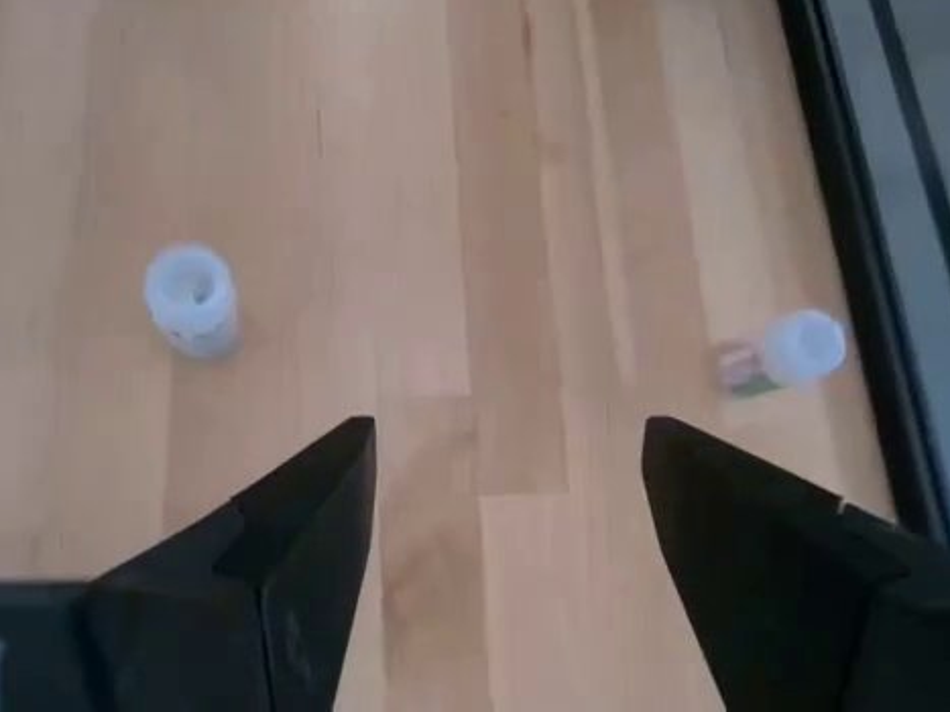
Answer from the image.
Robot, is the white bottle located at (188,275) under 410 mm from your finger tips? yes
